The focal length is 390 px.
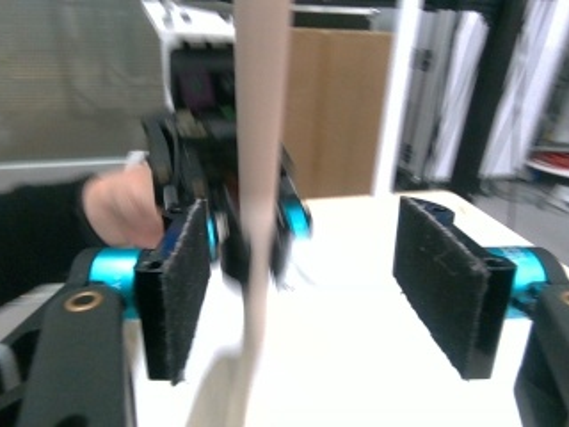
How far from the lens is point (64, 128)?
2482 millimetres

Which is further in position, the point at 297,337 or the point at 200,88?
the point at 297,337

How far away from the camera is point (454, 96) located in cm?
149.4

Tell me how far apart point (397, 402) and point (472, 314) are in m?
0.301

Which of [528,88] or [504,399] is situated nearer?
[504,399]

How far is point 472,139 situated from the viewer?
4.483 ft

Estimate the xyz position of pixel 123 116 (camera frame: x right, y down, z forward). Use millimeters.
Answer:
(-1095, -660, 2564)

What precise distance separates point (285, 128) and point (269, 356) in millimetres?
1507

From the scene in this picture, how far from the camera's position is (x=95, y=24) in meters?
2.294

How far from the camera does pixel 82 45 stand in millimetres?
2317

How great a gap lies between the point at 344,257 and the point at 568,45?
2.605 meters

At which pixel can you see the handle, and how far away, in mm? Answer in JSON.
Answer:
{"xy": [258, 177], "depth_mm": 130}

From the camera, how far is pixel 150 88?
2543mm

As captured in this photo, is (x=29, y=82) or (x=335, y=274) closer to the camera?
(x=335, y=274)

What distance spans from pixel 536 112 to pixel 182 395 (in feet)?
7.992

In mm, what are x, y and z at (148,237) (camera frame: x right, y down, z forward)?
(-101, 18, 282)

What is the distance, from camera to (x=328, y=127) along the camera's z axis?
5.999 feet

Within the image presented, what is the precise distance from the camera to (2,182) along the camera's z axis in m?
2.268
